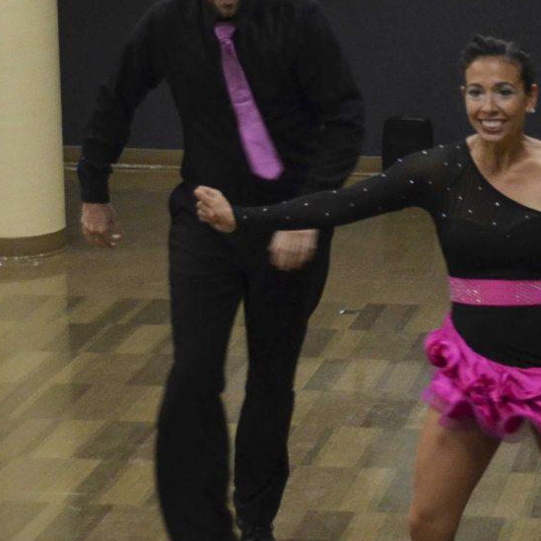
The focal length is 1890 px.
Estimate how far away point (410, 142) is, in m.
9.906
